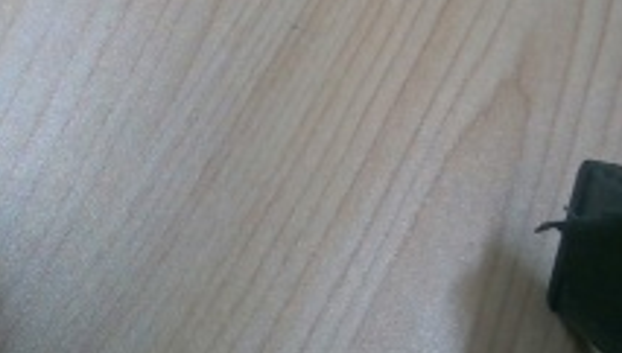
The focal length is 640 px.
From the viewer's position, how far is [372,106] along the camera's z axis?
114 mm

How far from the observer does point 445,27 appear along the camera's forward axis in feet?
0.405

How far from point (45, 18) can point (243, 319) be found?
0.215 ft

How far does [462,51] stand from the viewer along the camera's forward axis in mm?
122

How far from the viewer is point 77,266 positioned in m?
0.094

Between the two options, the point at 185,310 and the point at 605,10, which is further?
the point at 605,10

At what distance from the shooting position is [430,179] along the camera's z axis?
11.0cm

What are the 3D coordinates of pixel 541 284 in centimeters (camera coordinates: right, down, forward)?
(3.5, 1.7, 10.6)

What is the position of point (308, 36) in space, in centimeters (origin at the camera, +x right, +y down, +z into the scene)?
(-0.1, -2.5, 11.8)

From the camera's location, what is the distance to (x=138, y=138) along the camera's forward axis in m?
0.104

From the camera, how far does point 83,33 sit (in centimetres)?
11.1

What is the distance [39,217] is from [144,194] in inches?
0.68

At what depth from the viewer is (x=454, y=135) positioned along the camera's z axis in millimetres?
114

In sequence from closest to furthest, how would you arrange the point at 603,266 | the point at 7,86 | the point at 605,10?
the point at 603,266
the point at 7,86
the point at 605,10

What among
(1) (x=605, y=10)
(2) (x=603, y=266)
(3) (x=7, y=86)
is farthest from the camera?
(1) (x=605, y=10)

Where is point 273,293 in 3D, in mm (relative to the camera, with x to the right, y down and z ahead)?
(-6, 18, 97)

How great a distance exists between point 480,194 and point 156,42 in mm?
61

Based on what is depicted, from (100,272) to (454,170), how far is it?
0.198ft

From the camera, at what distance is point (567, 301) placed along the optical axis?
9.5 cm

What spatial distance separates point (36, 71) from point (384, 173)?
6.3 centimetres

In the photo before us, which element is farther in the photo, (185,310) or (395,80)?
(395,80)
